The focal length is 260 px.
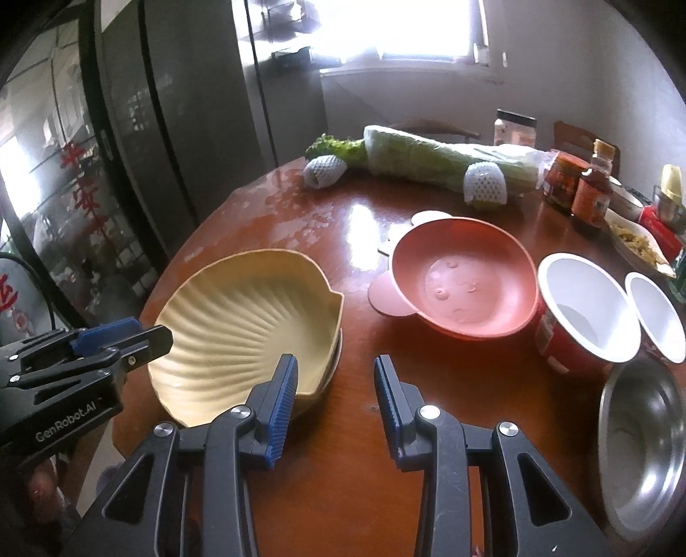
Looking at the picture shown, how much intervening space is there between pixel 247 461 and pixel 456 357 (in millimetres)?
158

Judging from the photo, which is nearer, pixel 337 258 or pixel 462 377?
pixel 462 377

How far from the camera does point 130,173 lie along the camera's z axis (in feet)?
3.307

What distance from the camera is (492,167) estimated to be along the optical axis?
27.6 cm

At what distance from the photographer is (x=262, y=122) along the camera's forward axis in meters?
0.740

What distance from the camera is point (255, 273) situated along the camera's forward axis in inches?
8.43

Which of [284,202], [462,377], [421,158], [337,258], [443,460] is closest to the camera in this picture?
[443,460]

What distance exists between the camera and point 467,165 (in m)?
0.311

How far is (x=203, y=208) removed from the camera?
3.435 ft

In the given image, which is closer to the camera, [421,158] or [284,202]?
[421,158]

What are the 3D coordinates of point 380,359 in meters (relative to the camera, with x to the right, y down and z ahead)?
(0.018, 0.029, 0.113)

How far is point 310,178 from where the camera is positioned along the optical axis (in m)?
0.394

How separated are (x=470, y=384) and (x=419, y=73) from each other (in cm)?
138.7

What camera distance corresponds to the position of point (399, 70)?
92.0 cm

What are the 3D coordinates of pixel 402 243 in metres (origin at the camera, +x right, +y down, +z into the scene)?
(0.059, -0.046, 0.236)

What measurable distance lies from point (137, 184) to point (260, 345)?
150.6 cm

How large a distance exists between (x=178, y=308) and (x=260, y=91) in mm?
861
